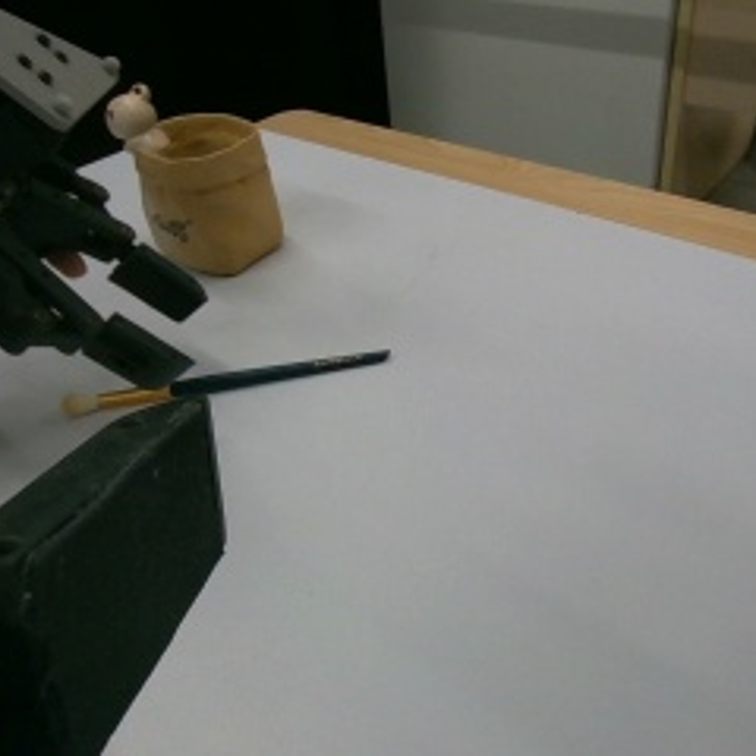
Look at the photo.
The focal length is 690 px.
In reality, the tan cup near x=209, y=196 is 0.074 metres wide.
